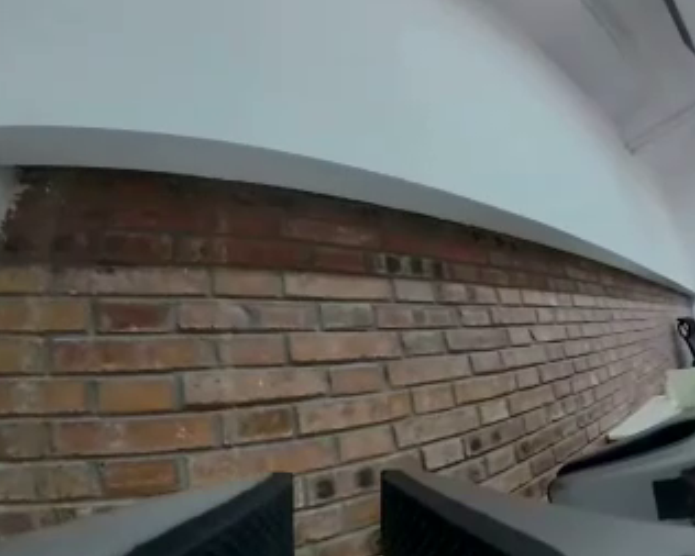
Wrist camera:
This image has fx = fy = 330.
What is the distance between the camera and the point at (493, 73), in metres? 1.100 m
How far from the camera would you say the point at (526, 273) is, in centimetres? 98.8 cm
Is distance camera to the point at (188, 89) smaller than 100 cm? yes
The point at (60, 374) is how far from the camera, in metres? 0.352 m
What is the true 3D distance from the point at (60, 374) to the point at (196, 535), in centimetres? 46.6 cm
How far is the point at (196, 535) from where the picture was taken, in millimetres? 60 mm
